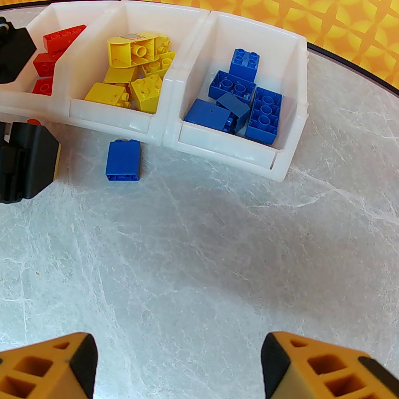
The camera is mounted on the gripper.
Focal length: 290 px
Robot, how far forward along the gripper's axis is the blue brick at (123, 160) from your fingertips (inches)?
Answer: In the pointing direction, the distance still to close between the jaws and the blue brick at (123, 160) is 8.1 in.
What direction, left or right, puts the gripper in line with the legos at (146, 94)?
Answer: Compared with the jaws, the legos at (146, 94) is off to the left.
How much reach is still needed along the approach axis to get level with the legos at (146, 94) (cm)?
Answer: In the pointing direction, the distance still to close between the jaws and the legos at (146, 94) is 23.1 cm.
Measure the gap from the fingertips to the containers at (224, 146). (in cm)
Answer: The straight-line distance between the gripper tips and the containers at (224, 146) is 19.3 cm.
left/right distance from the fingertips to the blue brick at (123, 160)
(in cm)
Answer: The lateral offset of the blue brick at (123, 160) from the gripper fingertips is 5.0 cm left.
